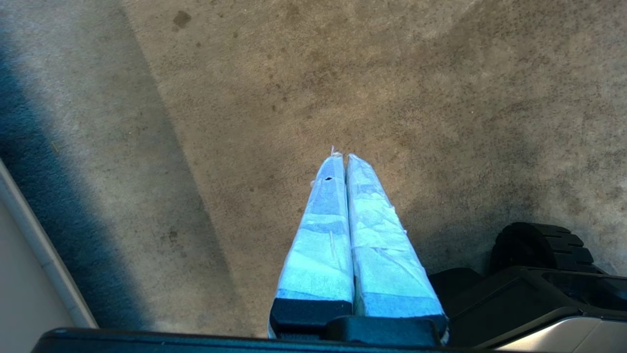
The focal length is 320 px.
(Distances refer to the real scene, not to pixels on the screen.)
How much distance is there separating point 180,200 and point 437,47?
0.44 m

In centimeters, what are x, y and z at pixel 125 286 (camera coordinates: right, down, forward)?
(-32.8, 18.3, 55.1)

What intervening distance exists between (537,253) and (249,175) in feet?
1.39

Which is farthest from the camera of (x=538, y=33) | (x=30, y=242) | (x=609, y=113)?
(x=609, y=113)

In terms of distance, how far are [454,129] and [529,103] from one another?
110 mm

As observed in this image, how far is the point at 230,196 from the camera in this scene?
0.50 meters

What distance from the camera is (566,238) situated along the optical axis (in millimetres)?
415

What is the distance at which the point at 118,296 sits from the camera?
21.93 inches

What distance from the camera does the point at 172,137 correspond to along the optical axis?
477mm

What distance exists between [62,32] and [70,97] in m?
0.09

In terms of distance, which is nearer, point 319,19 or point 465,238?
point 319,19

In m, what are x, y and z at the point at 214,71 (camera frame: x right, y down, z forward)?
(-0.139, -0.155, 0.449)

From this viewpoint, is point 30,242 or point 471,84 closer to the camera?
point 30,242

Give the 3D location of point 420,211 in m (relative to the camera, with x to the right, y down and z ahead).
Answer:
(0.170, 0.048, 0.505)

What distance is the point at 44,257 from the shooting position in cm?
36.6

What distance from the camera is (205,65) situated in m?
0.45

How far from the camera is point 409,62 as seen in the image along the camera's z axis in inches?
17.37

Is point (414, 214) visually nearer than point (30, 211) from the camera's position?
No

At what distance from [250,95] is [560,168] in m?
0.48

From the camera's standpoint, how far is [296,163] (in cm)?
48.5

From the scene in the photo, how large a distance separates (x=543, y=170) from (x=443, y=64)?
23.0cm

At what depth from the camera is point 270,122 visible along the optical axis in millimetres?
468

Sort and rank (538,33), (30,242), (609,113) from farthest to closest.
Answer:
(609,113) > (538,33) > (30,242)
